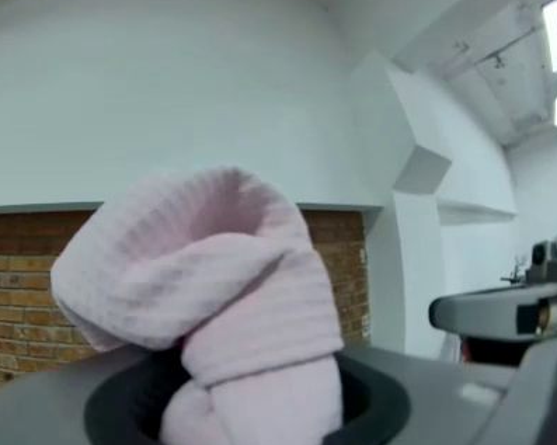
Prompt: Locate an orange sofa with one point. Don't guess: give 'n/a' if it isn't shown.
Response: n/a

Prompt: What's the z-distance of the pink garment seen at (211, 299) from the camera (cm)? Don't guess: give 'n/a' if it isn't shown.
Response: 7.1

